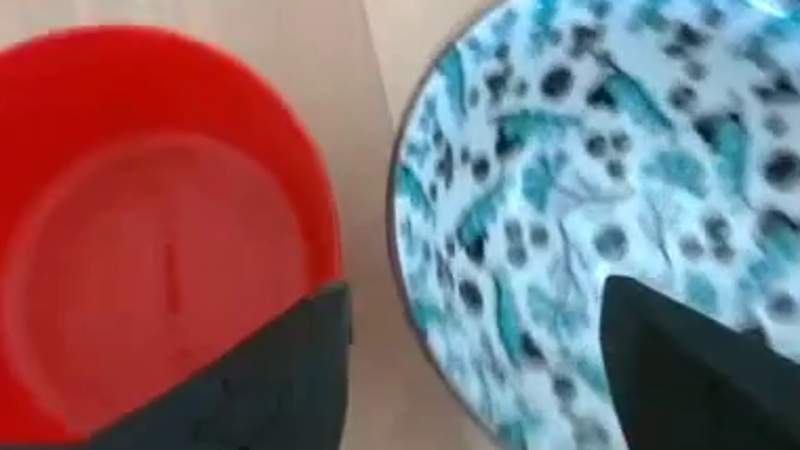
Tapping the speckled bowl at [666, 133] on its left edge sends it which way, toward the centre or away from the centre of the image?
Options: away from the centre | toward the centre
away from the centre
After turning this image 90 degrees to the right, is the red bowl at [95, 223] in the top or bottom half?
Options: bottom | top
top
